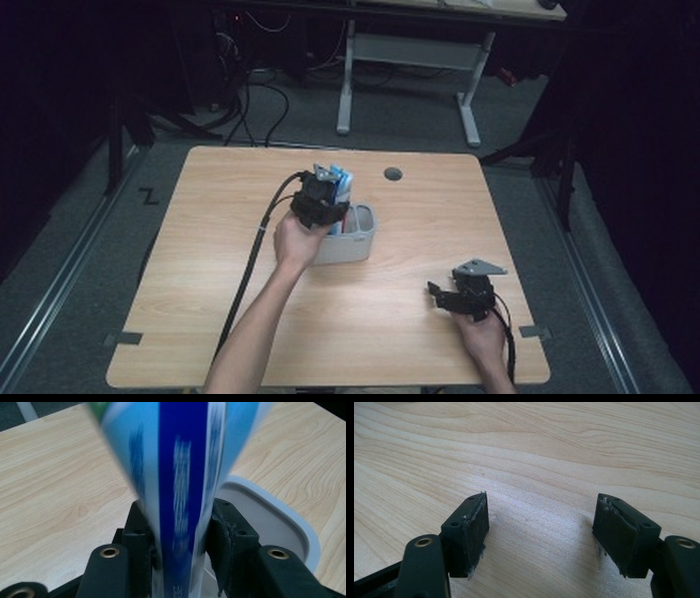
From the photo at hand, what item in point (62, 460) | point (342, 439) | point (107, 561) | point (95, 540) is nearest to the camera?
point (107, 561)

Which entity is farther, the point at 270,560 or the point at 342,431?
the point at 342,431

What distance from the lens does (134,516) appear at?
89 millimetres

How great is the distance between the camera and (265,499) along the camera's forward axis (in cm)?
14.2

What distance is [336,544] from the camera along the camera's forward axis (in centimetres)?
26.4

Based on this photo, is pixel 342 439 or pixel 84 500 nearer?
pixel 84 500

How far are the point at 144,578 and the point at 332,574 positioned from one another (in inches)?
9.60

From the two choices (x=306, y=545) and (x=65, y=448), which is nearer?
(x=306, y=545)

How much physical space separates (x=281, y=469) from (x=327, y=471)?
0.208 ft

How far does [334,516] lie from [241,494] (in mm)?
202

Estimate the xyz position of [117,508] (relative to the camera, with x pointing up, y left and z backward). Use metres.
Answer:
(-0.009, 0.063, -0.260)

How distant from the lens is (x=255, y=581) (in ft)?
0.247

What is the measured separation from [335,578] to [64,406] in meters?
1.469

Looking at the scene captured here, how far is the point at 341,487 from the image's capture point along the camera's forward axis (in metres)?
0.310

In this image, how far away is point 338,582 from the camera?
24.0 cm

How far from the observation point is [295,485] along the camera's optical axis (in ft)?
0.997

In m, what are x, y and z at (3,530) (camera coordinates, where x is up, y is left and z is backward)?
(-0.032, 0.178, -0.230)

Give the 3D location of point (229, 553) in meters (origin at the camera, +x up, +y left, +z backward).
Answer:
(-0.018, -0.019, -0.079)

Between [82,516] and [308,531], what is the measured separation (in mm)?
210

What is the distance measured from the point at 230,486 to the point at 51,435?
0.895 feet

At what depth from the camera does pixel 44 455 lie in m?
0.289

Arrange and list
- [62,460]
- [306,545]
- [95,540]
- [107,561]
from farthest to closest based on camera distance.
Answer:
[62,460]
[95,540]
[306,545]
[107,561]

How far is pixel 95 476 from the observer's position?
280 millimetres
